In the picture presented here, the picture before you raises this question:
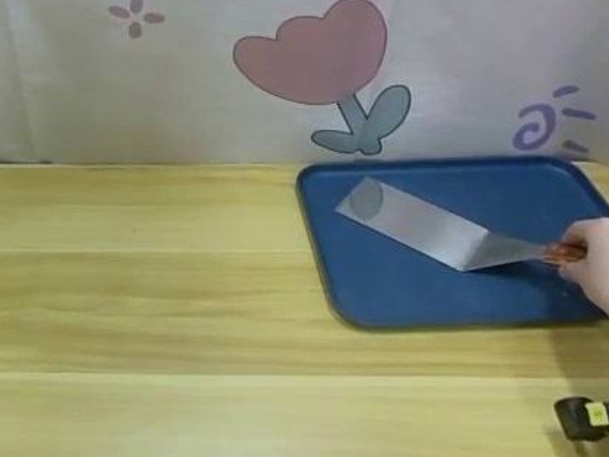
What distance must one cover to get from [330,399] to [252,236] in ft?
0.622

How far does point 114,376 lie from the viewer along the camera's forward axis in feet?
1.843

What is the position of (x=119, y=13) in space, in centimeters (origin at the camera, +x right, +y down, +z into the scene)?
(-16.0, -21.0, 56.1)

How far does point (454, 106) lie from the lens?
75.6cm

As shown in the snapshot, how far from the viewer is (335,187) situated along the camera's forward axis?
2.462ft

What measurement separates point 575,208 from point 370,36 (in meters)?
0.287

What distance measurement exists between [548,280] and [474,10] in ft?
0.936

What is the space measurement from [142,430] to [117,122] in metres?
0.332

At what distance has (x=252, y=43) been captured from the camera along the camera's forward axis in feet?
2.062

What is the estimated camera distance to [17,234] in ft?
2.122

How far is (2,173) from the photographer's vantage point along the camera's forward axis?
0.703 m

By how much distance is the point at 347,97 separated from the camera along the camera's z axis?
718 millimetres

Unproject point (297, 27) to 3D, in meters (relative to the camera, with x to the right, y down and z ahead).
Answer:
(-0.003, -0.208, 0.625)

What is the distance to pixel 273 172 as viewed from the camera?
76.7 cm

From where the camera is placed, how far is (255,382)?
583 mm

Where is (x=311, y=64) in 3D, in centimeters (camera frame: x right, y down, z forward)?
(0.9, -17.9, 66.6)

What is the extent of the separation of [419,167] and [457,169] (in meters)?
0.040
